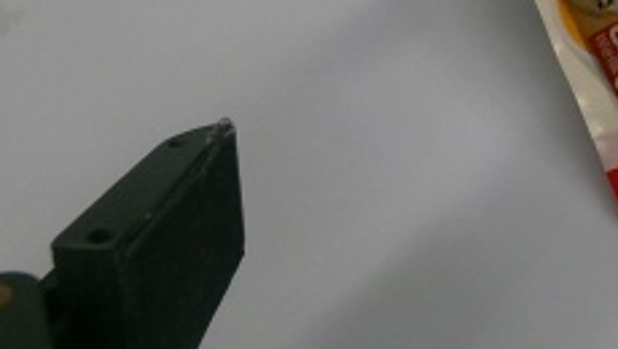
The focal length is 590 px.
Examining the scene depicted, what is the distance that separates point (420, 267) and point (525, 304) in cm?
2.7

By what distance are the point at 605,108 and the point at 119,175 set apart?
0.139 metres

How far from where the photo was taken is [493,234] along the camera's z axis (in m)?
0.146

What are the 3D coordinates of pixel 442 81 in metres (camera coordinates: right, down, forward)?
(0.040, -0.028, 0.171)

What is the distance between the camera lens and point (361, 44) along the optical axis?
18.4cm

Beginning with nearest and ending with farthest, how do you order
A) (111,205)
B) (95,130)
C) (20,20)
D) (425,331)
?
(111,205) → (425,331) → (95,130) → (20,20)

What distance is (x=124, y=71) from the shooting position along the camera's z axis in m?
0.201

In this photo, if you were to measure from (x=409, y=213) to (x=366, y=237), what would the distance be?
0.51 inches

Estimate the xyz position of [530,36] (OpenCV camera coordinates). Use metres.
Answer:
(0.069, -0.043, 0.171)

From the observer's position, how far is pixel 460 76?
170 millimetres

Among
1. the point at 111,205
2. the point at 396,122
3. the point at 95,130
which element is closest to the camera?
the point at 111,205

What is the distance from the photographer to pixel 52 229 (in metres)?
0.179

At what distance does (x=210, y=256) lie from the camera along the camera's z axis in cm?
8.9

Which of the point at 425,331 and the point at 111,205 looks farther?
the point at 425,331

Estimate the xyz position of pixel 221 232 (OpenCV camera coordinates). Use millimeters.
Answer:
(-13, 9, 93)

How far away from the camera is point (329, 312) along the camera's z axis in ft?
0.486

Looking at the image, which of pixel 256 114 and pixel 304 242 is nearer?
pixel 304 242

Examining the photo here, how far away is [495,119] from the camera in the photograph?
16.1 cm

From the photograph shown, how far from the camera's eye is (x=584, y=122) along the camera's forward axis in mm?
154

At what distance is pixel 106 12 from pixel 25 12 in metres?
0.032

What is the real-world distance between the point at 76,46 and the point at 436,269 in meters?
0.146

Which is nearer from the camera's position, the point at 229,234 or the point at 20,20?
the point at 229,234

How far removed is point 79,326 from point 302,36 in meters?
0.137
